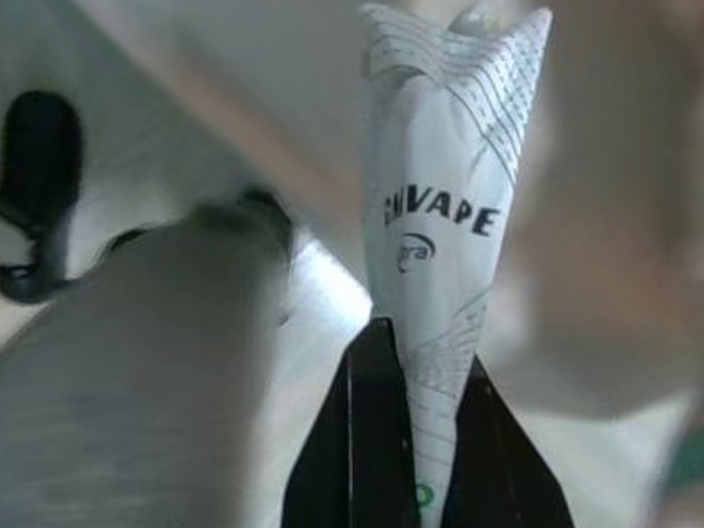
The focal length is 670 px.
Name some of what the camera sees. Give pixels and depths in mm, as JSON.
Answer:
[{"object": "white wrapper", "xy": [451, 179], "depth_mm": 86}]

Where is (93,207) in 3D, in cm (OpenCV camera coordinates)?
(-24.2, -5.3, 62.5)

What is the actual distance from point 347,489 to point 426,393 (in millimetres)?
15

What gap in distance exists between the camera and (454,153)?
88 millimetres

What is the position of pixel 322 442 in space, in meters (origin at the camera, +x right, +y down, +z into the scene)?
(-0.003, 0.020, 0.076)

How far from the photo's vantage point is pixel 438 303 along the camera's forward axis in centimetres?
8.2

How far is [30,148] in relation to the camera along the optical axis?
598 millimetres

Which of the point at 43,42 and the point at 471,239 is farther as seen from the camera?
the point at 43,42

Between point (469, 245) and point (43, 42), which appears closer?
point (469, 245)

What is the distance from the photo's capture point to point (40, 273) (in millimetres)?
617

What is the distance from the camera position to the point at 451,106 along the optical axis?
0.294ft

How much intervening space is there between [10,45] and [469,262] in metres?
0.633

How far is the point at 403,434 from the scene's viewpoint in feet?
0.246

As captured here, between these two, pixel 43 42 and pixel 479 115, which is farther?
pixel 43 42

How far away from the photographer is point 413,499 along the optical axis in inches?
2.76

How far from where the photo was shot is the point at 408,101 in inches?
3.60

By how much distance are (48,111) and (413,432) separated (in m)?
0.611
